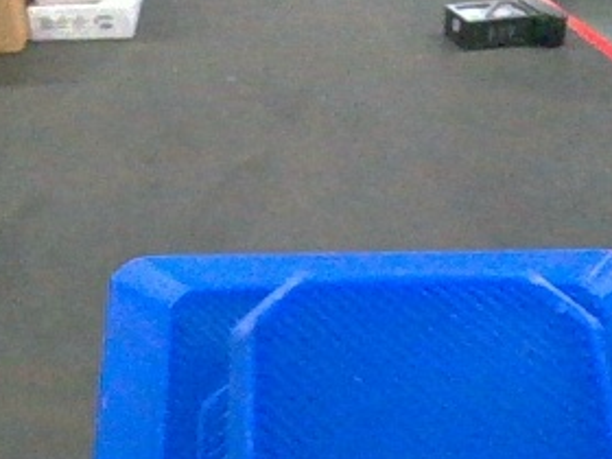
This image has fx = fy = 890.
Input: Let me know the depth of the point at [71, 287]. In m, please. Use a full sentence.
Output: Looking through the camera, the point at [71, 287] is about 0.695 metres away.
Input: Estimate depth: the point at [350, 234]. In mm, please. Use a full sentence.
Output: The camera sees the point at [350, 234] at a depth of 779 millimetres.
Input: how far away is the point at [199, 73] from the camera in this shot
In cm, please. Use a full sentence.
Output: The distance between the lens and the point at [199, 73] is 110.9 centimetres.
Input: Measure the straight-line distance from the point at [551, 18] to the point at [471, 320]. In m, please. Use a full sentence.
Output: The Euclidean distance from the point at [551, 18] to the point at [471, 320] measures 1.181 metres.
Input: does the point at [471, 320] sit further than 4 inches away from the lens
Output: no
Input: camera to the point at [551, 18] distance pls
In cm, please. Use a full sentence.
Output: Measured from the camera, the point at [551, 18] is 117.5 centimetres away.
